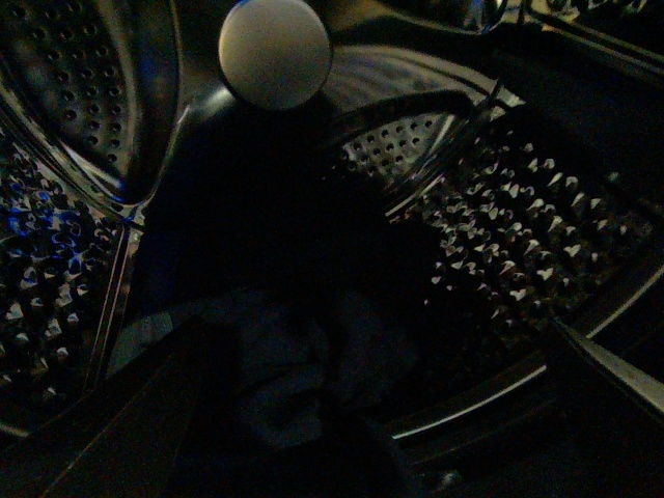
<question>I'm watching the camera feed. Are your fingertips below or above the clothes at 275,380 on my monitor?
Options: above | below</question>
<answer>above</answer>
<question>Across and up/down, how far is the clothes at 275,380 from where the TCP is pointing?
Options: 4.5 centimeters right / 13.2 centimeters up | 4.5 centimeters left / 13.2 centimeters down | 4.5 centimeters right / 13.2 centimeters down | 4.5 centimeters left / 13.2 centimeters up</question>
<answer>4.5 centimeters left / 13.2 centimeters down</answer>
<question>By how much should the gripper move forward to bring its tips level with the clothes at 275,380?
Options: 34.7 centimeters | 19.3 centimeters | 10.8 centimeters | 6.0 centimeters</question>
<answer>10.8 centimeters</answer>
